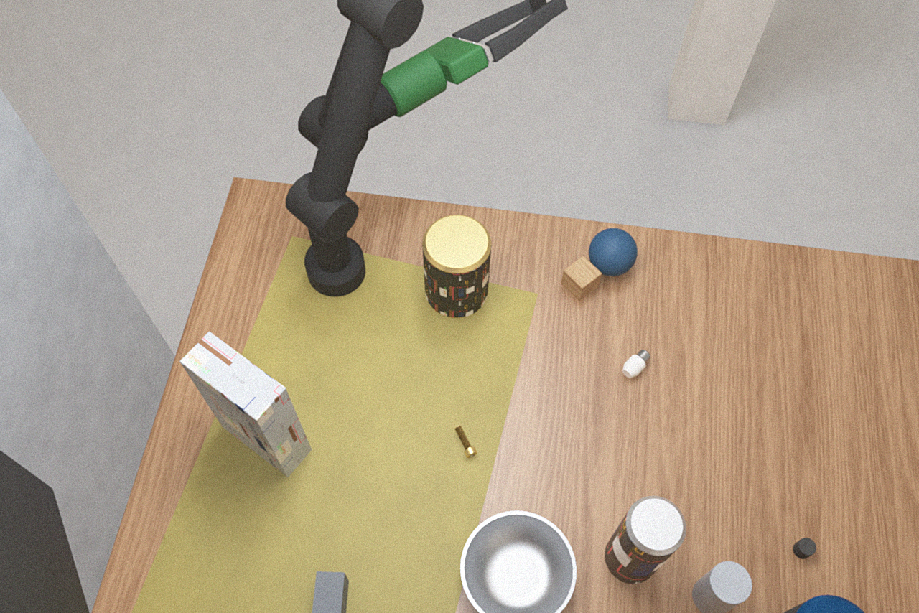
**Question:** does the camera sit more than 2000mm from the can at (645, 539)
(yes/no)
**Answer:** no

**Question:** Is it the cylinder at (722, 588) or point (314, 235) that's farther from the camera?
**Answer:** point (314, 235)

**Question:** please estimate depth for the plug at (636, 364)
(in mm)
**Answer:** 973mm

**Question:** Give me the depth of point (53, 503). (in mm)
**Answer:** 819mm

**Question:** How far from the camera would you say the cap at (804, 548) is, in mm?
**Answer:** 880mm

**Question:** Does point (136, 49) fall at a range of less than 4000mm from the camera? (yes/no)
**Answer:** yes

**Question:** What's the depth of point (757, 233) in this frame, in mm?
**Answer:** 1904mm

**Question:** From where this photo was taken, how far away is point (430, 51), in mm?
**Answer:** 1002mm

